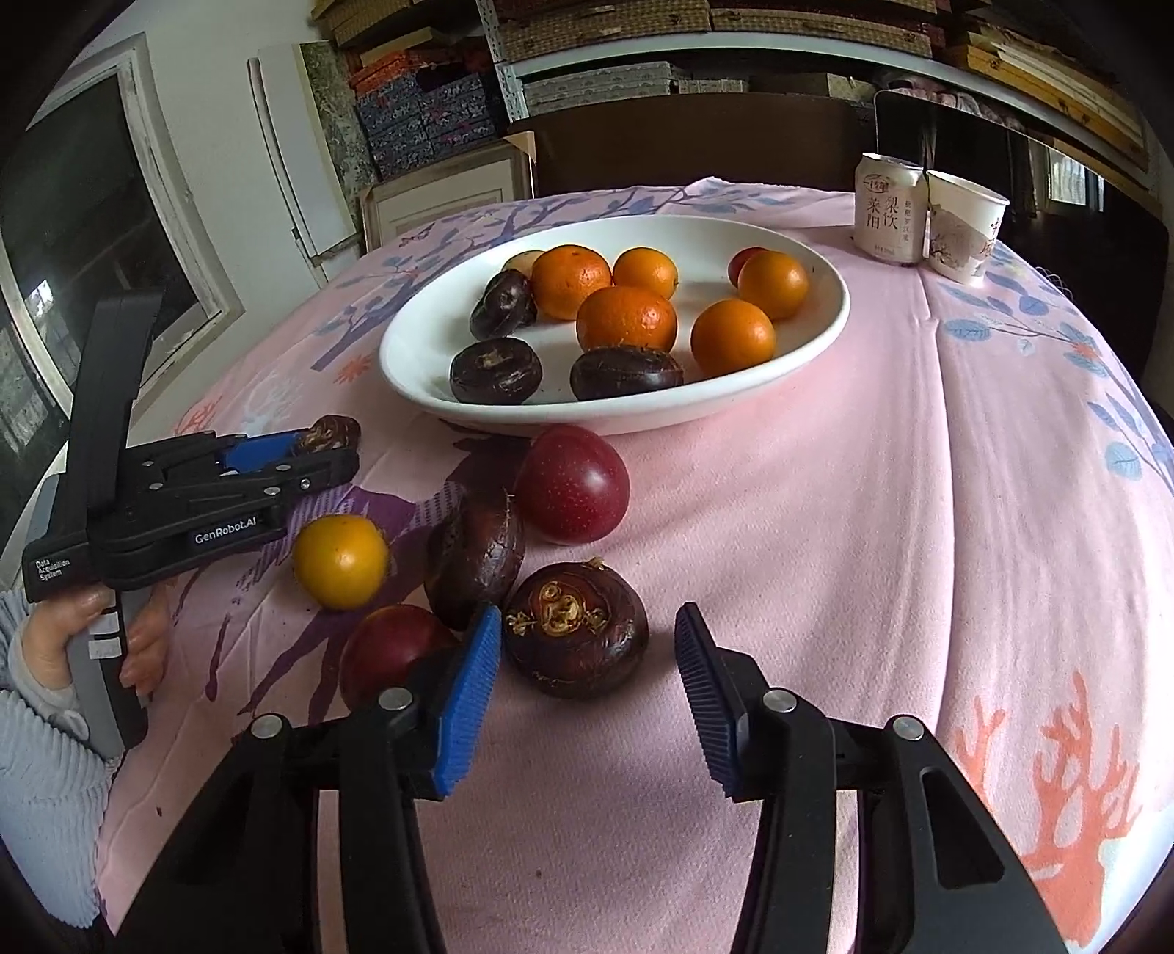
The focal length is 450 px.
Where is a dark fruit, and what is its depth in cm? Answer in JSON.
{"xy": [577, 624], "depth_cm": 11.0}
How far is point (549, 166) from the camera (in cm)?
96.1
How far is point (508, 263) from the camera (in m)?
0.257
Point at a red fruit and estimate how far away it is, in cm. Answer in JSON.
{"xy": [572, 488], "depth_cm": 13.7}
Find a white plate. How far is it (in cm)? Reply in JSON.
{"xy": [430, 329], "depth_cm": 25.3}
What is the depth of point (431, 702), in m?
0.074
